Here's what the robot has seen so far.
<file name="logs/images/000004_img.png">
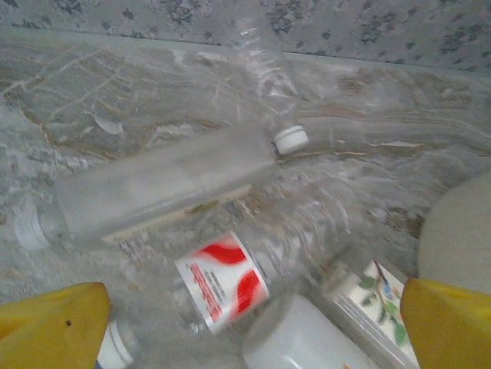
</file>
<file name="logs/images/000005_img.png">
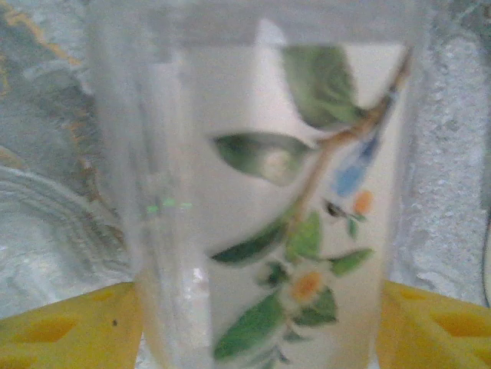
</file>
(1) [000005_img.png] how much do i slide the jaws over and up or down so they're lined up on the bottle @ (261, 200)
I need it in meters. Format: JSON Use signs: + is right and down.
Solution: {"right_m": 0.001, "down_m": -0.043}
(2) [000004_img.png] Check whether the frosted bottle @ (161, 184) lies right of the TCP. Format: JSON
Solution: {"result": false}
